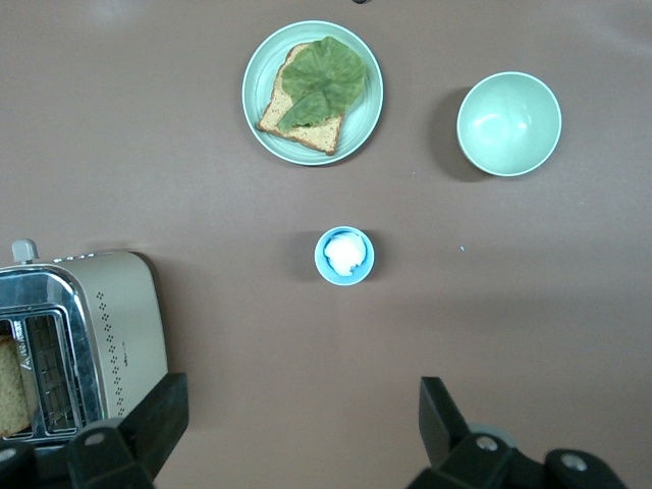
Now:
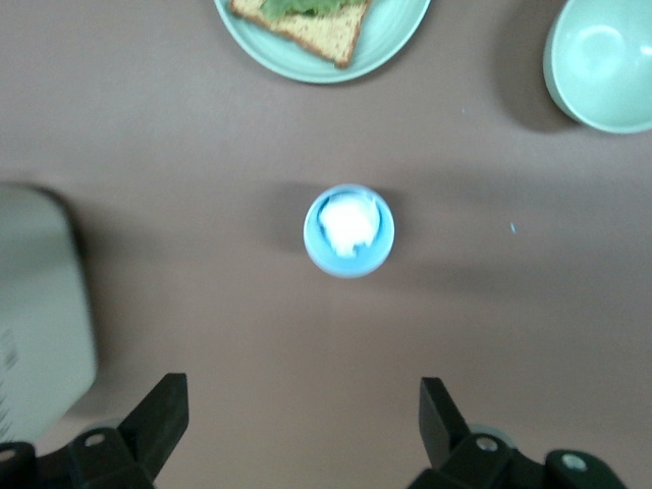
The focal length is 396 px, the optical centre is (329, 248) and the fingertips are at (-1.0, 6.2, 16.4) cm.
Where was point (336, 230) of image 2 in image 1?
[337, 257]
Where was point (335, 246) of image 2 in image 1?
[337, 269]
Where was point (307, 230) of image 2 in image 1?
[317, 260]
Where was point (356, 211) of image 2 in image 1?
[348, 243]
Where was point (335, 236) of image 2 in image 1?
[336, 262]
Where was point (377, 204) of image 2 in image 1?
[362, 238]
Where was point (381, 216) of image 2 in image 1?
[366, 246]
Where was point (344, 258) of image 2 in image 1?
[344, 275]
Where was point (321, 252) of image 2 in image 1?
[328, 274]
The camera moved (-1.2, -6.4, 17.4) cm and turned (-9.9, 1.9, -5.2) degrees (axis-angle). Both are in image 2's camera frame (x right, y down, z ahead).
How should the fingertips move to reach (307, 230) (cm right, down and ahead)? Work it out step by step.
Match in image 1: (317, 260)
Lens distortion: small
Without the rotation = (317, 260) rotated by (9.9, -1.9, 5.2) degrees = (306, 189)
Parallax in y = 189 - 230 = -41 px
Pixels from centre = 189 - 248 = -59 px
Depth = (focal length × move down - pixels from centre × move ahead) / parallax = (396 × (-6.4) - (-59) × 17.4) / (-41) = (-2534.4 - (-1026.6)) / (-41) = -1507.8 / (-41) = 36.8 cm
Right of the camera = (x - centre x) × depth / focal length = (307 - 329) × 36.8 / 396 = -2.0 cm
Down from the camera = (y - centre y) × depth / focal length = (230 - 248) × 36.8 / 396 = -1.7 cm
Offset = (right, down, depth) - fingertips = (-2.0, -1.7, 36.8) - (-1.0, 6.2, 16.4) = (-1.0, -7.9, 20.4) cm
Would closing now pinch that exact spot? no
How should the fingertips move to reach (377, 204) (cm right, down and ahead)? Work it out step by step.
Match in image 1: (362, 238)
Lens distortion: small
Without the rotation = (362, 238) rotated by (9.9, -1.9, 5.2) degrees = (353, 171)
Parallax in y = 171 - 204 = -33 px
Pixels from centre = 171 - 248 = -77 px
Depth = (focal length × move down - pixels from centre × move ahead) / parallax = (396 × (-6.4) - (-77) × 17.4) / (-33) = (-2534.4 - (-1339.8)) / (-33) = -1194.6 / (-33) = 36.2 cm
Right of the camera = (x - centre x) × depth / focal length = (377 - 329) × 36.2 / 396 = 4.4 cm
Down from the camera = (y - centre y) × depth / focal length = (204 - 248) × 36.2 / 396 = -4.0 cm
Offset = (right, down, depth) - fingertips = (4.4, -4.0, 36.2) - (-1.0, 6.2, 16.4) = (5.4, -10.2, 19.8) cm
Would closing now pinch that exact spot? no
